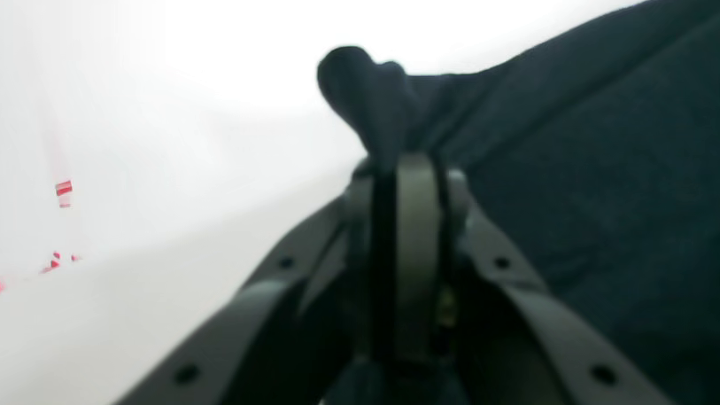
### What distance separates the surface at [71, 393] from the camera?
~24.8 centimeters

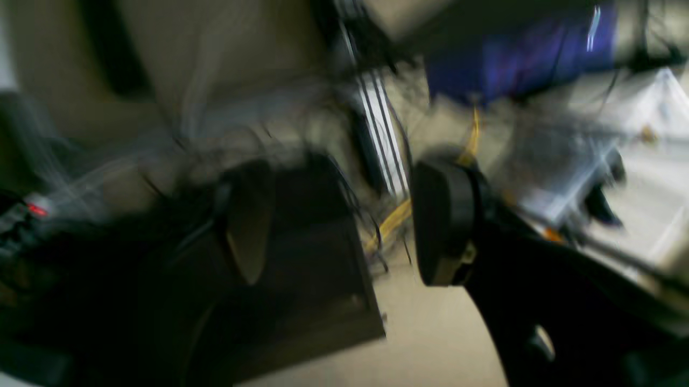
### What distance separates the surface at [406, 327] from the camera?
~55.2 centimeters

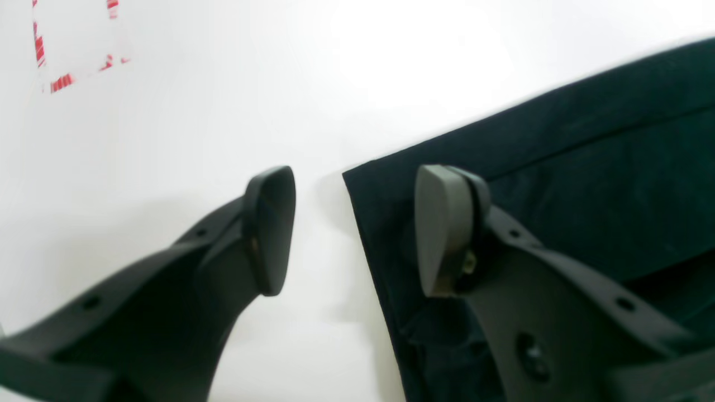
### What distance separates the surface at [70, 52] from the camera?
~21.1 centimeters

